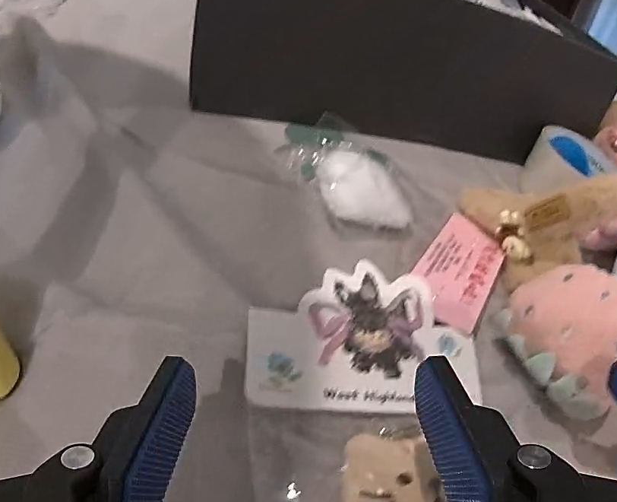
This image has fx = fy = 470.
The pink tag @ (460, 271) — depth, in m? approximately 0.229 metres
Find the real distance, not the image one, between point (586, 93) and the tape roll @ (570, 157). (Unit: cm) approximately 6.1 centimetres
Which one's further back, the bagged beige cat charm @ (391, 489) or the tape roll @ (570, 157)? the tape roll
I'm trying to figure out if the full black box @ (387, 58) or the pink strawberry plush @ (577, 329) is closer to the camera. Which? the pink strawberry plush
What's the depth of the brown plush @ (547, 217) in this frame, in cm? approximately 20.8 centimetres
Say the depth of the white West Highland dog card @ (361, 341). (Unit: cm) approximately 18.1 centimetres
